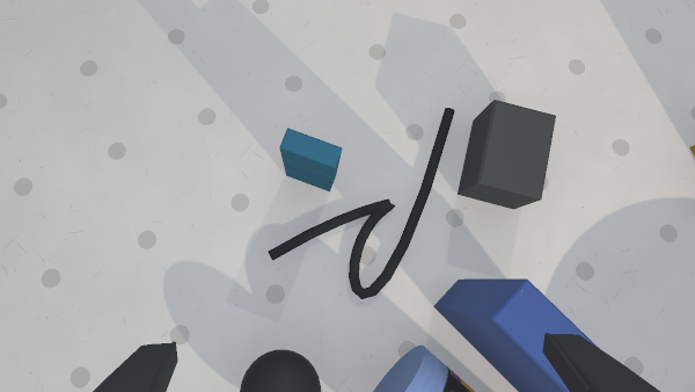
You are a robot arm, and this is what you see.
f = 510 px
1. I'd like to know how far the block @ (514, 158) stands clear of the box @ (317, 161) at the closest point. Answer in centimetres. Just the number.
7.6
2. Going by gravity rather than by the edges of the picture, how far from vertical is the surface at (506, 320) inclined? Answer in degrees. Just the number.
89
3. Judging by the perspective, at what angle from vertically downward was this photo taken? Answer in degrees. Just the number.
10
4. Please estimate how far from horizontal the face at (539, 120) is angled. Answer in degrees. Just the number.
1
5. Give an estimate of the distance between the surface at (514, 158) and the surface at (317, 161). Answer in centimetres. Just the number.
11.2
